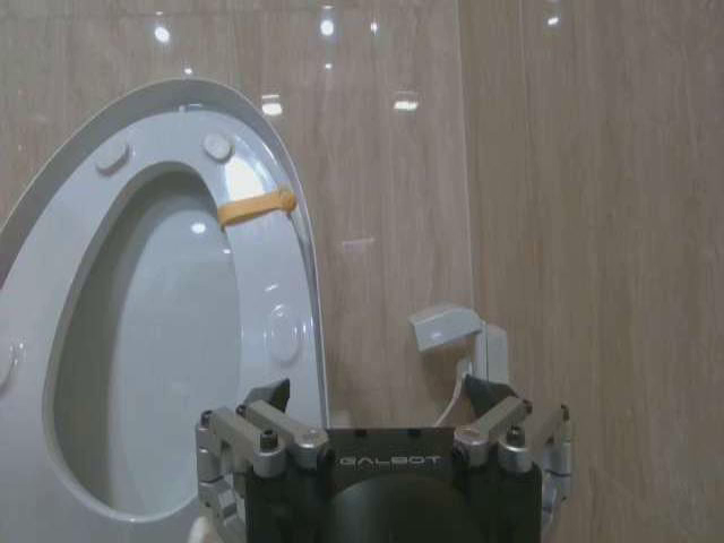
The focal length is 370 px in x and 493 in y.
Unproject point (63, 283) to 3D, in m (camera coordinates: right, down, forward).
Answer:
(-0.343, 0.005, 0.412)

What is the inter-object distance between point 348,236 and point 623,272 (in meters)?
0.486

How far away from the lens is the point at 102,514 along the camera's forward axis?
0.356 meters

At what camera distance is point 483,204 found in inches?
28.58

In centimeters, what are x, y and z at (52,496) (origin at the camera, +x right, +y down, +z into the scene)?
(-30.8, 16.2, 35.7)

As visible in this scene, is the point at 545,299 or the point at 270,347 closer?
the point at 270,347

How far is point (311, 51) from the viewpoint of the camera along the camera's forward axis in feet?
2.515

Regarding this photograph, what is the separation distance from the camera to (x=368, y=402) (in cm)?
73.1

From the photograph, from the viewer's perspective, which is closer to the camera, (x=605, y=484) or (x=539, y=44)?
(x=605, y=484)

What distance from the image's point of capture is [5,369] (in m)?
0.376

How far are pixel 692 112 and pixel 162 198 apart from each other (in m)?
0.559

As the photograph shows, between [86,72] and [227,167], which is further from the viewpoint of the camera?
[86,72]

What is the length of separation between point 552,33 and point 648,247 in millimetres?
255

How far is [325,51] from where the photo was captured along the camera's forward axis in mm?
769

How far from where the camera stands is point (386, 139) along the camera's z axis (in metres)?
0.765

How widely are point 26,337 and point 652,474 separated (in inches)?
25.38

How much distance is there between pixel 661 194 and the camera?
1.042 feet

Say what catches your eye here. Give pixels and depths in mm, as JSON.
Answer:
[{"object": "tag", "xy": [256, 207], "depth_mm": 436}, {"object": "lid", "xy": [147, 339], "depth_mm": 456}]
